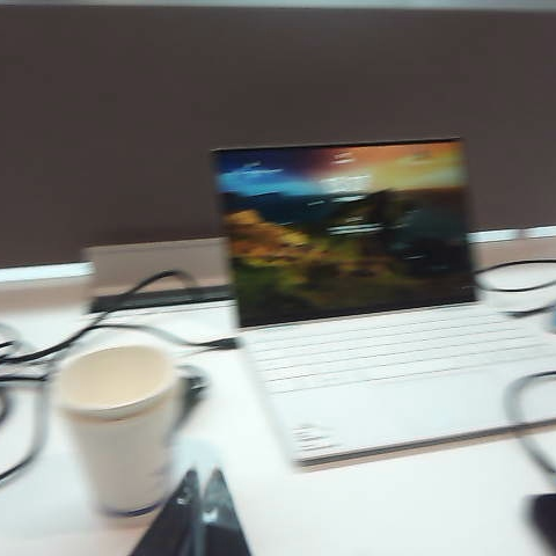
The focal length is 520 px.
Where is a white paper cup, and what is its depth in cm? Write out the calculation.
Position in the image: (114, 390)
Edge pixels: (103, 348), (156, 506)
Apparent size = sqrt((156 - 103)**2 + (506 - 348)**2) = 167 px
Real size ~ 10.2 cm
Distance = focal length * real size / apparent size = 520 * 10.2 / 167 = 31.8 cm
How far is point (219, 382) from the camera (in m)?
0.480
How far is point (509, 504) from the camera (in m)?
0.338
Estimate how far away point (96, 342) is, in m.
0.559
